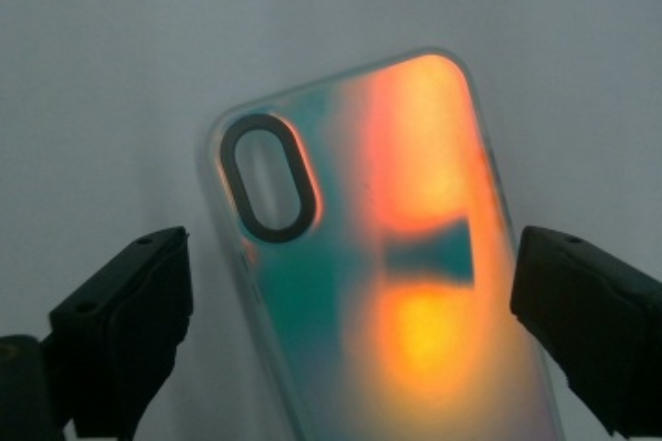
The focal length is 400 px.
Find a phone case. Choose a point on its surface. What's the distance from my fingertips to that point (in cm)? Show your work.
Where the fingertips would meet: at (347, 243), depth ≈ 11.2 cm
Phone case: at (403, 359), depth ≈ 12.6 cm
Forward = object depth − fingertip depth = 12.6 − 11.2 = 1.4 cm
Right of the fingertips ≈ 1.9 cm
Down from the fingertips ≈ 3.7 cm
Distance = √(forward² + right² + down²) = √(1.4² + 1.9² + 3.7²) = 4.4 cm
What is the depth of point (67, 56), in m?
0.105
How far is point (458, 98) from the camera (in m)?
0.120
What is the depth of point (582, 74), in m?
0.124
